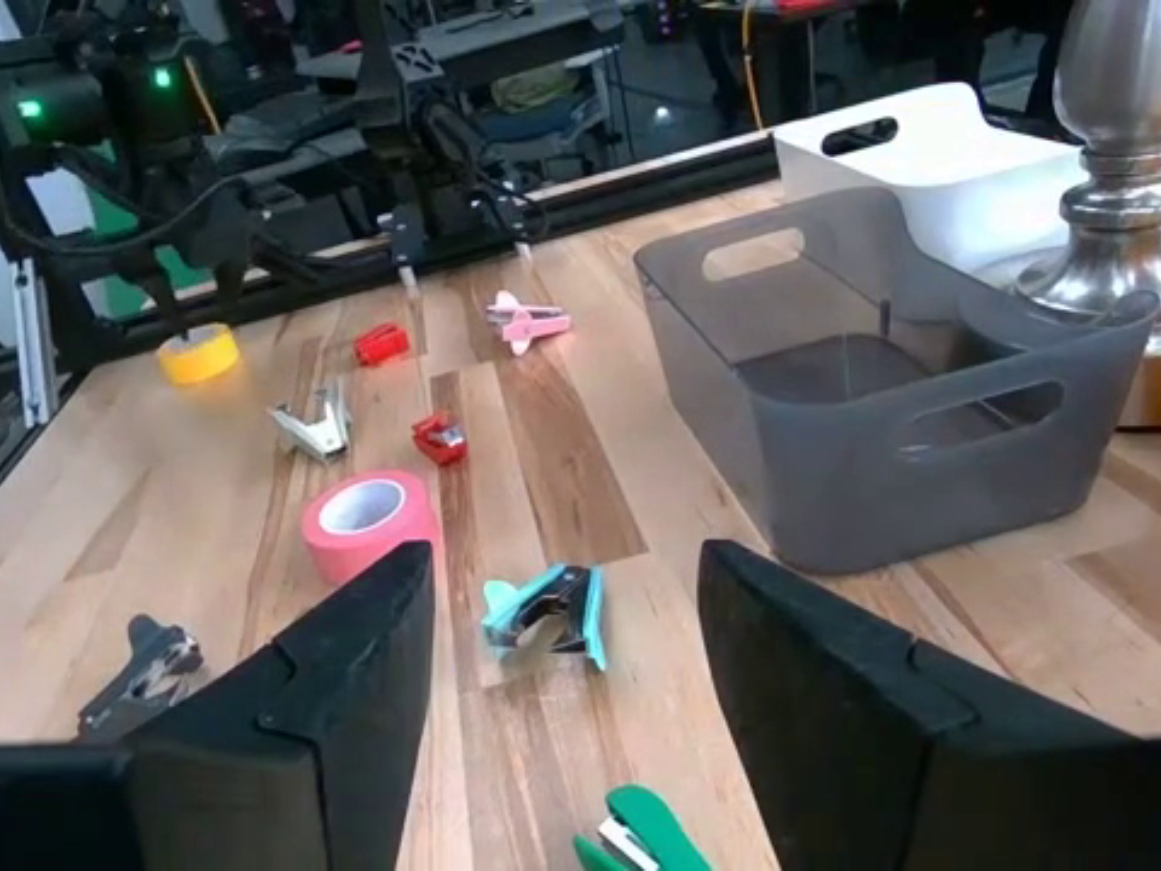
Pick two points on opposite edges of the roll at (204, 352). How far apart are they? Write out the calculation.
Physical size: about 5.9 cm
Endpoints: (163, 367), (234, 343)
Apparent size = sqrt((234 - 163)^2 + (367 - 343)^2) = 75 px
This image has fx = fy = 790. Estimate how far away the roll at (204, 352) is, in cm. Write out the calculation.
Depth = focal length * physical size / apparent size = 790 * 5.9 / 75 = 62.1 cm
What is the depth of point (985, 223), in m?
0.40
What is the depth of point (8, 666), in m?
0.37
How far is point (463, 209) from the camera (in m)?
0.72
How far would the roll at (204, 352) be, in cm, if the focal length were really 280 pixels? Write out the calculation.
Depth = focal length * physical size / apparent size = 280 * 5.9 / 75 = 22.0 cm
